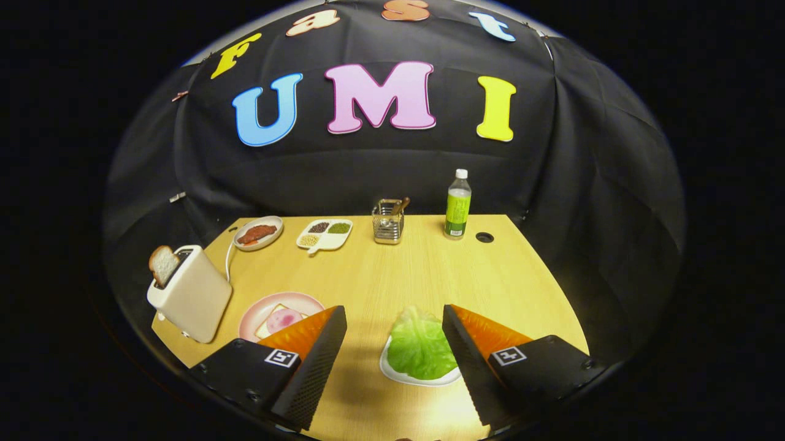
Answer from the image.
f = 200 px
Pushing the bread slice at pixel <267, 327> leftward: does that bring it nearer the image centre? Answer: no
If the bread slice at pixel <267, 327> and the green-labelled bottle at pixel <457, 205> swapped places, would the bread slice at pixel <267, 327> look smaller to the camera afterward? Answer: yes
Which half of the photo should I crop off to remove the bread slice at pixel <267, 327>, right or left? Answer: left
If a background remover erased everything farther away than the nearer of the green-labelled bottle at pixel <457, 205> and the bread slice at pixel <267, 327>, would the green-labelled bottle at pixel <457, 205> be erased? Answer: yes
